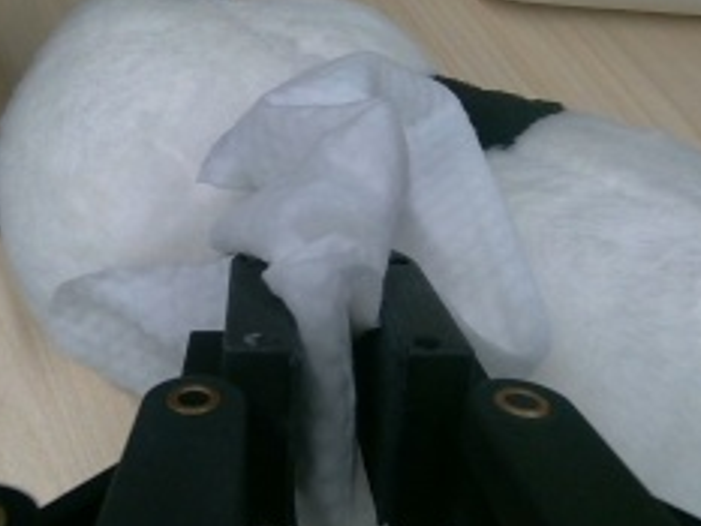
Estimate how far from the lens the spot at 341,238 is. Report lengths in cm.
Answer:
8.8
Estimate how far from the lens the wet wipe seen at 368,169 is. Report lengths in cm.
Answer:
9.3
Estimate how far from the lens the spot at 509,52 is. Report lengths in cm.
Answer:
31.2
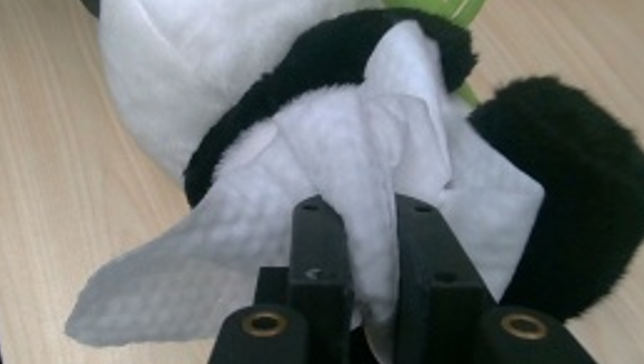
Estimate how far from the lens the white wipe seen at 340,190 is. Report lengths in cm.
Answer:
10.2
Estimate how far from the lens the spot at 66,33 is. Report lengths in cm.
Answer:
32.7
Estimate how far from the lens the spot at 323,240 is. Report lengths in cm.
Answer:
8.7
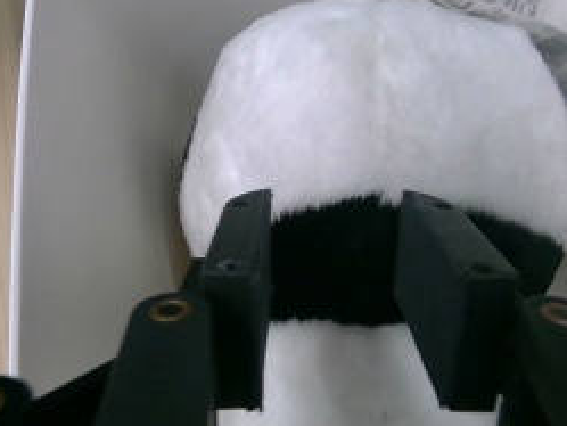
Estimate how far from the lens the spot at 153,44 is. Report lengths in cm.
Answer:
20.5
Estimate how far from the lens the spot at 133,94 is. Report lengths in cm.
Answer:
19.6
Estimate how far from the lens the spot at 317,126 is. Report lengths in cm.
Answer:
14.5
